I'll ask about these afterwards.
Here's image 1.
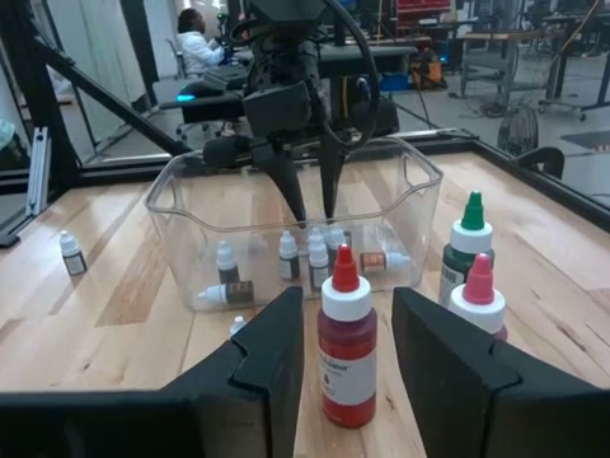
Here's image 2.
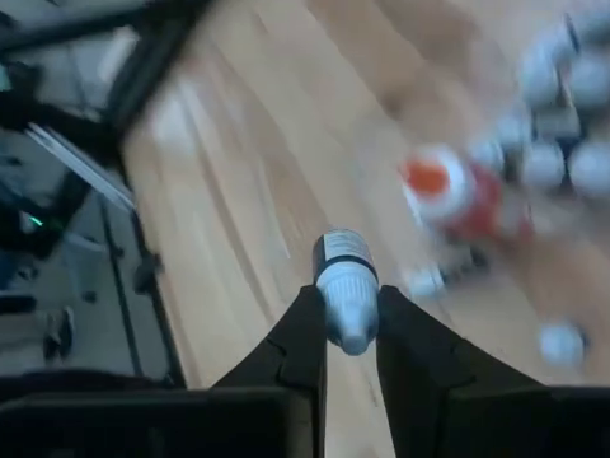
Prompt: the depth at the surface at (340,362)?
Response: 30.5 cm.

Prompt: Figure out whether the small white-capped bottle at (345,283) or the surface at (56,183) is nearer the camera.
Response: The small white-capped bottle at (345,283).

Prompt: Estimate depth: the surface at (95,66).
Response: 63.8 cm.

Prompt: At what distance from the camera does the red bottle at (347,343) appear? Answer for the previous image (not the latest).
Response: 22.6 cm.

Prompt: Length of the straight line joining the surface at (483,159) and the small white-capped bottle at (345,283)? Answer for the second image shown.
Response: 14.6 cm.

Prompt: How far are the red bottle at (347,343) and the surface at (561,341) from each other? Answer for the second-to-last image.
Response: 19.2 cm.

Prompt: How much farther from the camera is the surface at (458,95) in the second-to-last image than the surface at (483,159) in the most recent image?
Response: 341.2 cm.

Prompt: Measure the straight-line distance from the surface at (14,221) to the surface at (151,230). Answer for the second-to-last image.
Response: 22.4 cm.

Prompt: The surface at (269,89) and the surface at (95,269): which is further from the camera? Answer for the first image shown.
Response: The surface at (95,269).

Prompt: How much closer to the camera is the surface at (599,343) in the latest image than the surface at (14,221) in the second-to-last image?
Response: 38.0 cm.

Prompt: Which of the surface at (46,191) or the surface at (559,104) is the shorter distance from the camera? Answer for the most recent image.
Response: The surface at (559,104).

